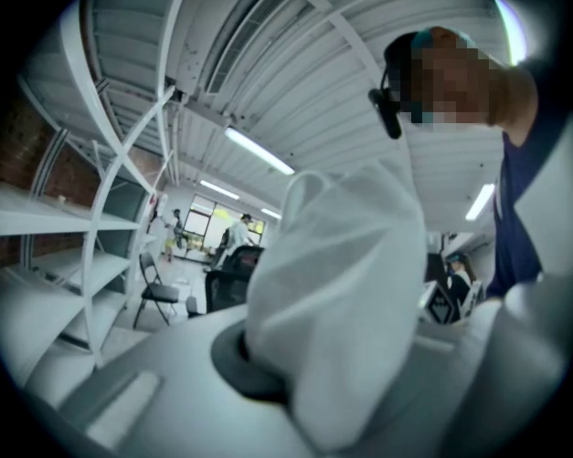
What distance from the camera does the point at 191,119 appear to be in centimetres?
168.6

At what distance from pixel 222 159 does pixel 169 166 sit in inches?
59.01

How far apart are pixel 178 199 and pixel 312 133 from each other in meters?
4.686

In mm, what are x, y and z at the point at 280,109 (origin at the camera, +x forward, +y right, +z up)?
(1458, -84, 1548)

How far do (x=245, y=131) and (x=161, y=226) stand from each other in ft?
11.478

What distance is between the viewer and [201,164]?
306.1 cm

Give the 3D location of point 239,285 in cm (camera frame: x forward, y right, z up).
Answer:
(67.0, -24.4, -29.4)

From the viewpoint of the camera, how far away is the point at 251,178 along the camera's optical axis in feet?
11.339

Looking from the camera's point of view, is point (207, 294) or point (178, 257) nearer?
point (207, 294)

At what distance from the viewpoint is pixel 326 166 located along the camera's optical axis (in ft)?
7.823

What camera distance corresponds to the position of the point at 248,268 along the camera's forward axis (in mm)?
701

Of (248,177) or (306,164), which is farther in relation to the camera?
(248,177)

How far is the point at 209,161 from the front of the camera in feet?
9.771

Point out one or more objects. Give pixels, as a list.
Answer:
- cloth (345,289)

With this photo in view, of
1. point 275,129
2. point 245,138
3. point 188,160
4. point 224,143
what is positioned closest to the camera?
point 245,138

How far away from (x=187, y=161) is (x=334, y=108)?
342.3 centimetres

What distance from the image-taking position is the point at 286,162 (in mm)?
2030

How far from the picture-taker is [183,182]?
13.328 feet
